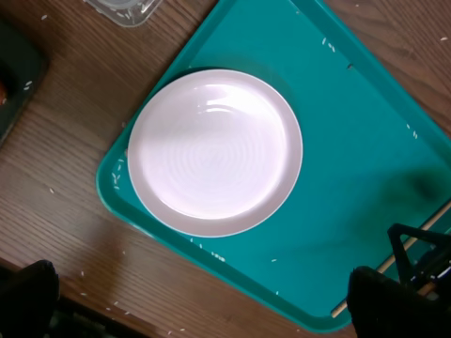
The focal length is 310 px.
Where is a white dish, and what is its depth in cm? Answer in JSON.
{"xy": [216, 145], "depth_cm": 33.6}
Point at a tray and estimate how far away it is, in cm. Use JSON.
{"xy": [385, 168], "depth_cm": 37.5}
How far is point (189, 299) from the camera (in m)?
0.410
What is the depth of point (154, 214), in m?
0.345
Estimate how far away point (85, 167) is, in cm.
33.1
